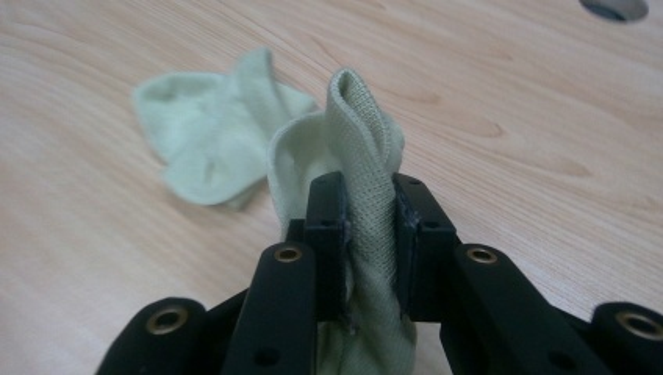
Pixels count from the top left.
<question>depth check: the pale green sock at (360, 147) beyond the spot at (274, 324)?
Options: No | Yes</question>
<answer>Yes</answer>
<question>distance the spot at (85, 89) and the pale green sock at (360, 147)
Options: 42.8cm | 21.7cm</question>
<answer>21.7cm</answer>
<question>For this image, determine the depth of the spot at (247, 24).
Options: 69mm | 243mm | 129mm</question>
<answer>243mm</answer>
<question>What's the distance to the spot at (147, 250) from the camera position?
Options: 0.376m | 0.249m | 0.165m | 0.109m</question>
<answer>0.165m</answer>
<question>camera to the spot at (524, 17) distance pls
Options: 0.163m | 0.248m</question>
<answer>0.248m</answer>
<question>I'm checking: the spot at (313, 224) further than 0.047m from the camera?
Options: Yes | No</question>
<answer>Yes</answer>
